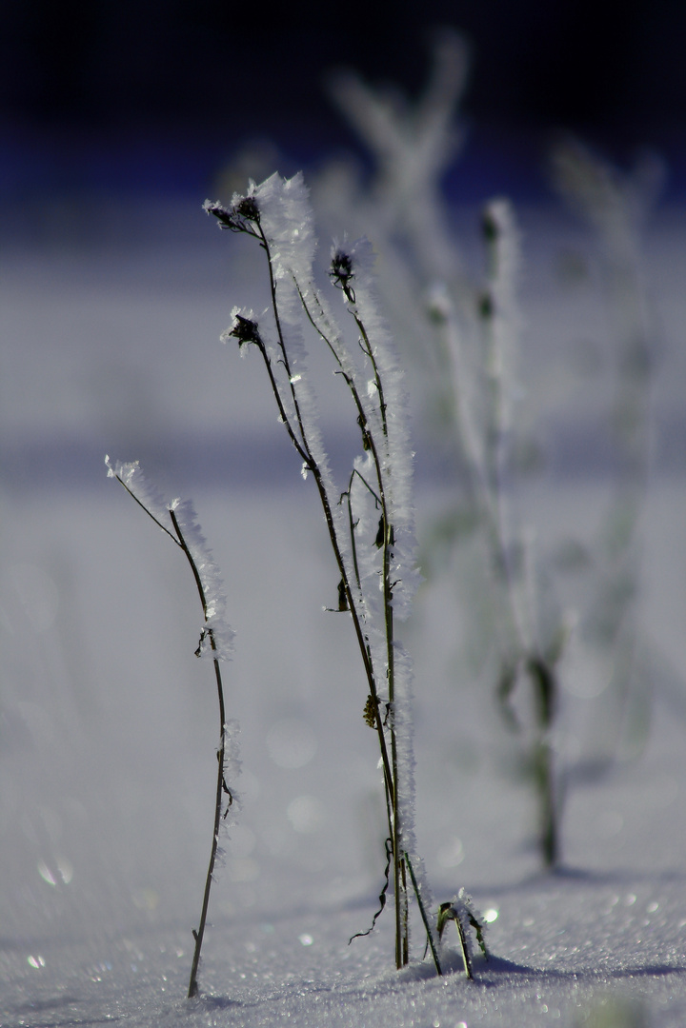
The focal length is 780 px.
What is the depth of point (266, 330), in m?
0.213
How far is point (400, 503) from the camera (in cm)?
21.5
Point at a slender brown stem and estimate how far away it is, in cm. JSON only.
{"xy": [218, 769], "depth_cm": 23.2}
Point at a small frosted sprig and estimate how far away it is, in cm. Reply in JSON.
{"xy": [463, 926], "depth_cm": 21.4}
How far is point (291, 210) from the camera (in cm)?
20.5
